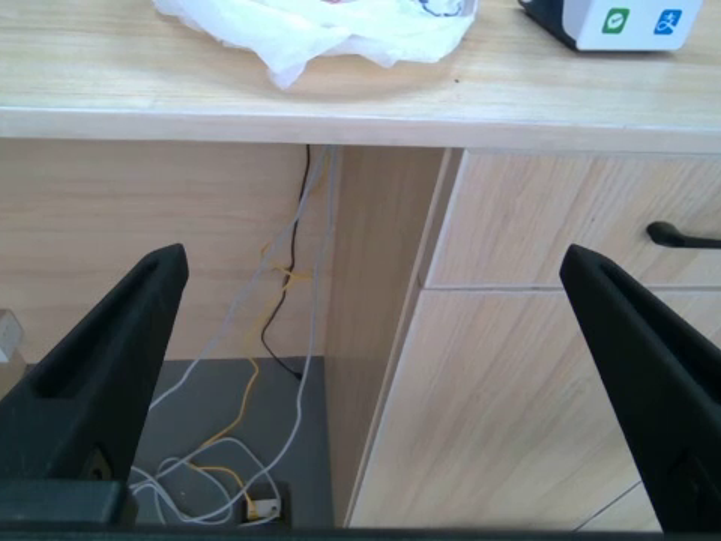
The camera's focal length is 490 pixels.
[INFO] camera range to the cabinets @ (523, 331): 46cm
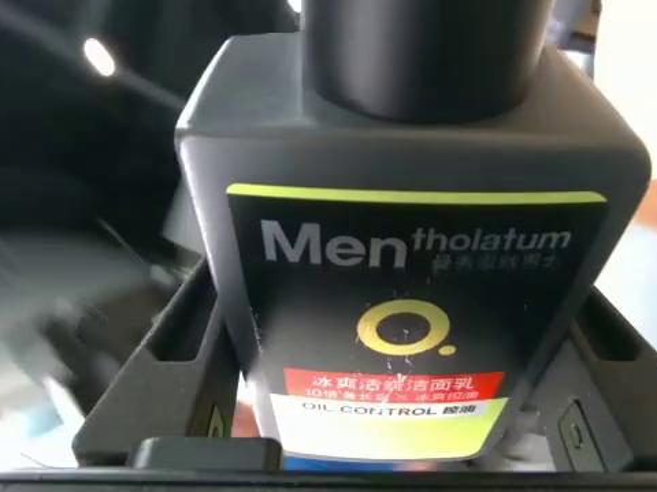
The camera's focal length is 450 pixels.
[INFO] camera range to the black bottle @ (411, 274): 7cm
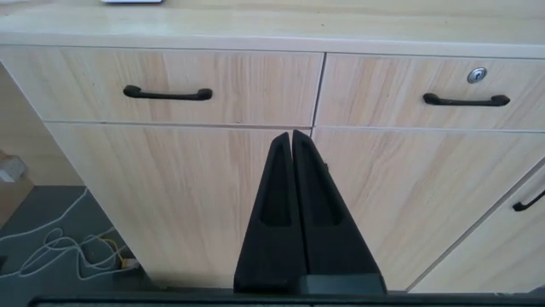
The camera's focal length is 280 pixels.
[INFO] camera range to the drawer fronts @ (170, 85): 42cm
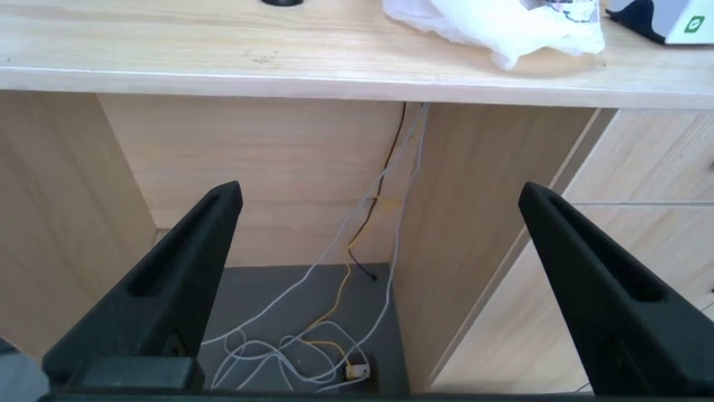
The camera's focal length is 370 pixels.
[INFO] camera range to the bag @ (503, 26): 32cm
